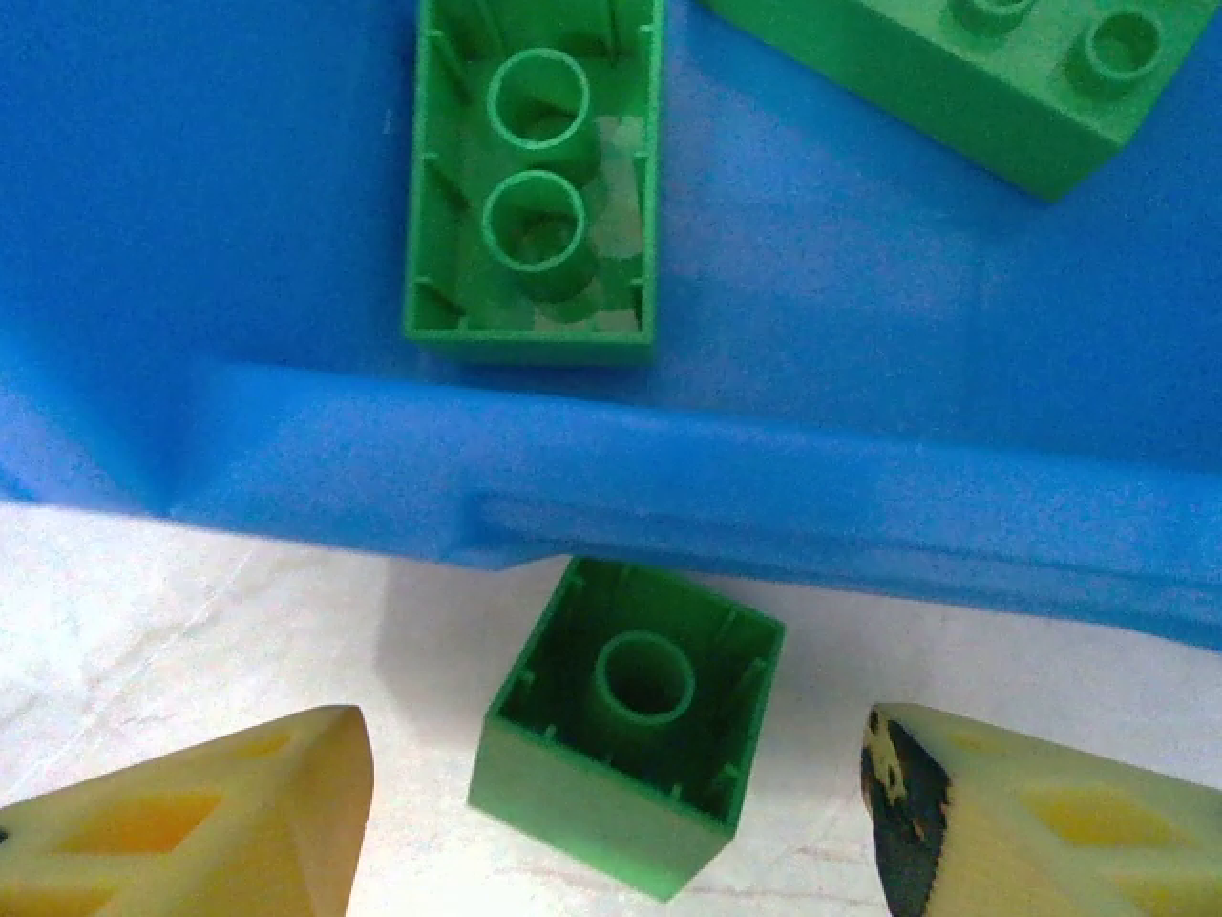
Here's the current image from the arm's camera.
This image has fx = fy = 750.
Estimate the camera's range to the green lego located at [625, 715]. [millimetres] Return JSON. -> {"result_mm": 91}
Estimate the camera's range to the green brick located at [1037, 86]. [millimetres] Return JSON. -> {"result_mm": 93}
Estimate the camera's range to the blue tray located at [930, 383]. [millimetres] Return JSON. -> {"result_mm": 111}
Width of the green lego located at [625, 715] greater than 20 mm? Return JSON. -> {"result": true}
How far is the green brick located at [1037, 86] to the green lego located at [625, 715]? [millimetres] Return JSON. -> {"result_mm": 93}
